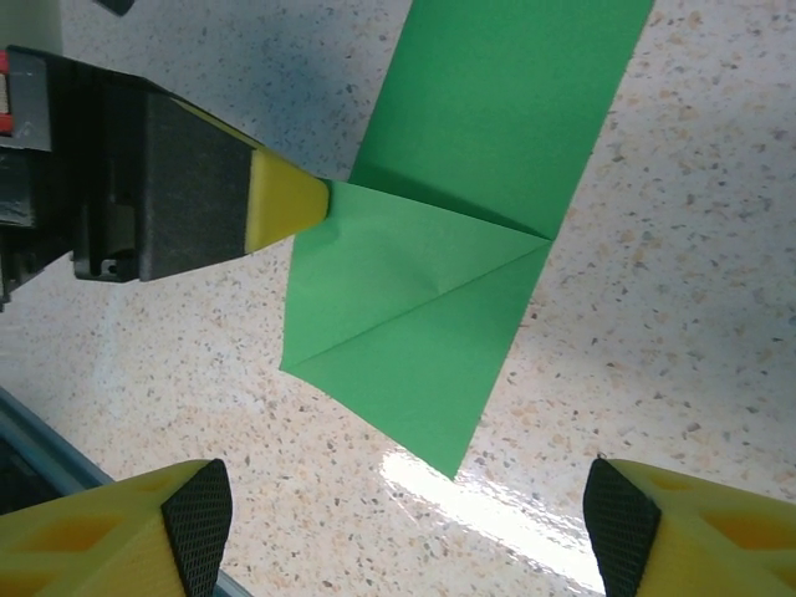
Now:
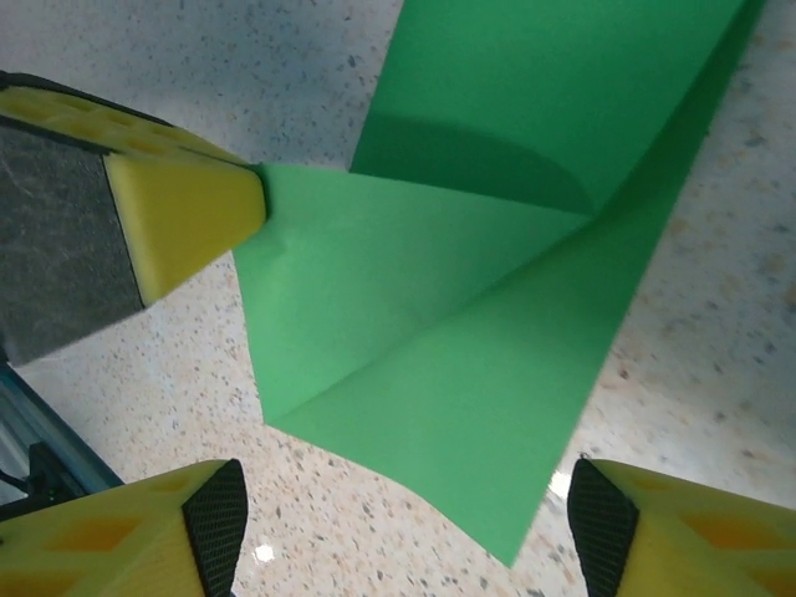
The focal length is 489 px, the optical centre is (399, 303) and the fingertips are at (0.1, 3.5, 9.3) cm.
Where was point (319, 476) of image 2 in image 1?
[289, 422]
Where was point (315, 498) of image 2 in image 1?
[284, 442]
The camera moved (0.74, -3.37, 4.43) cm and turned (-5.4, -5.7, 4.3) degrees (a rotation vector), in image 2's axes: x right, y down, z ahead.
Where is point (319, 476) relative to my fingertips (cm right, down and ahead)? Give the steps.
In image 1: (289, 422)
Lens distortion: small
With the camera's turn undone = (289, 422) rotated by (5.4, 5.7, -4.3) degrees = (348, 378)
Parallax in y = 378 - 476 = -98 px
Pixels from centre = 378 - 303 = 75 px
Depth = (focal length · move down - pixels from centre · move ahead) / parallax = (489 · (-3.37) - 75 · 4.43) / (-98) = (-1647.93 - 332.25) / (-98) = -1980.18 / (-98) = 20.2 cm
Right of the camera = (x - centre x) · depth / focal length = (319 - 399) · 20.2 / 489 = -3.3 cm
Down from the camera = (y - centre y) · depth / focal length = (476 - 303) · 20.2 / 489 = 7.1 cm
From the fingertips = (right, down, depth) - fingertips = (-3.3, 7.1, 20.2) - (0.1, 3.5, 9.3) = (-3.4, 3.6, 10.9) cm
If I closed now, would that point be between the fingertips? no
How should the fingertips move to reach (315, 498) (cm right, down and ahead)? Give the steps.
In image 1: (284, 442)
Lens distortion: small
With the camera's turn undone = (284, 442) rotated by (5.4, 5.7, -4.3) degrees = (345, 398)
Parallax in y = 398 - 498 = -100 px
Pixels from centre = 398 - 303 = 95 px
Depth = (focal length · move down - pixels from centre · move ahead) / parallax = (489 · (-3.37) - 95 · 4.43) / (-100) = (-1647.93 - 420.85) / (-100) = -2068.78 / (-100) = 20.7 cm
Right of the camera = (x - centre x) · depth / focal length = (315 - 399) · 20.7 / 489 = -3.6 cm
Down from the camera = (y - centre y) · depth / focal length = (498 - 303) · 20.7 / 489 = 8.3 cm
From the fingertips = (right, down, depth) - fingertips = (-3.6, 8.3, 20.7) - (0.1, 3.5, 9.3) = (-3.7, 4.8, 11.4) cm
If I closed now, would that point be between the fingertips? no
